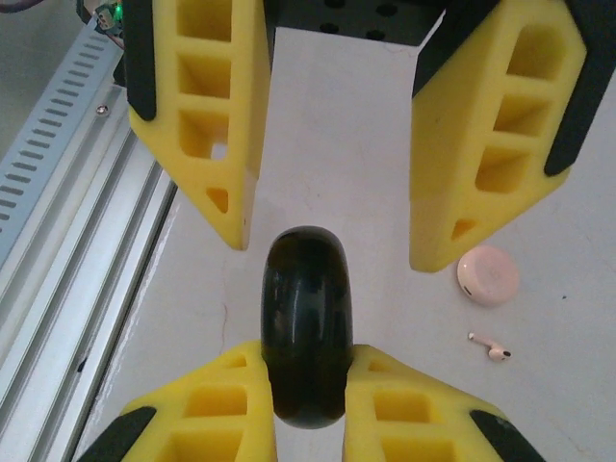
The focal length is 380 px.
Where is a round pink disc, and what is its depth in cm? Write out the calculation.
Pixel: (488, 276)
Endpoints: (462, 289), (514, 262)
Size in pixels = √((514 − 462)² + (289 − 262)²) = 59 px
True size ≈ 5.0 cm
Depth = focal length × true size / size in pixels = 380 × 5.0 / 59 = 32.2 cm
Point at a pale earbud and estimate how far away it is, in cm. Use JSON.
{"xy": [497, 353], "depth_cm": 28.7}
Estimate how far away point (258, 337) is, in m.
0.275
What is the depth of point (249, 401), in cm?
6.7
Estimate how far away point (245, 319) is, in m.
0.279
